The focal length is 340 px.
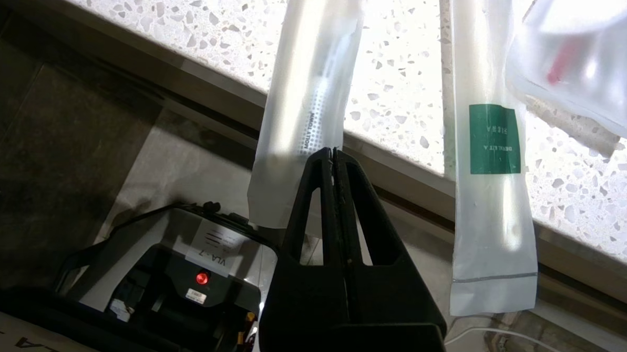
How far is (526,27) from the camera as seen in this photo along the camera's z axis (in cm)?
15.1

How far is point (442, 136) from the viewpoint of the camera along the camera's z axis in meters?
0.153

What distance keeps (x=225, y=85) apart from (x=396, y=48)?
3.15 inches

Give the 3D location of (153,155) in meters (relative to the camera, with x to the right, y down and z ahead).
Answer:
(-0.468, -0.062, 0.980)

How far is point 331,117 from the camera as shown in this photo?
13.9cm

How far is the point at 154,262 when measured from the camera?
29.45 inches

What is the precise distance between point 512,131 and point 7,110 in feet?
2.211

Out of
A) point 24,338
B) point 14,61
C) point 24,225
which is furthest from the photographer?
point 24,225

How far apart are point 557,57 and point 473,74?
0.041 metres

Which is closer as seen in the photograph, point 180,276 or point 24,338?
point 24,338

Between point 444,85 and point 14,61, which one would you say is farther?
point 14,61

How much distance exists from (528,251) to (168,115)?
3.315 ft

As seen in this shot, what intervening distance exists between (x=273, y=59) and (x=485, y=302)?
14.0cm

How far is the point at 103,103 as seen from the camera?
0.713 meters

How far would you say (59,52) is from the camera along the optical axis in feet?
1.803

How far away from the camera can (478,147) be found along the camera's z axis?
13.9 cm

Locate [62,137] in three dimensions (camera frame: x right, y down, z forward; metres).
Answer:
(-0.492, -0.075, 0.652)

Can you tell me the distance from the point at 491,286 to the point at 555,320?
1119 millimetres

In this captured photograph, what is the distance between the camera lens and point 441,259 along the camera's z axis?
1025 millimetres

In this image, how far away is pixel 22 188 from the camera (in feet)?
2.016

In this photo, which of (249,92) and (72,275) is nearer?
(249,92)

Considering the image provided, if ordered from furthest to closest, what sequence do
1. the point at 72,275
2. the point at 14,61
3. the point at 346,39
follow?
1. the point at 72,275
2. the point at 14,61
3. the point at 346,39

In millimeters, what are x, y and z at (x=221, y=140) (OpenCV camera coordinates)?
(-274, -105, 1001)
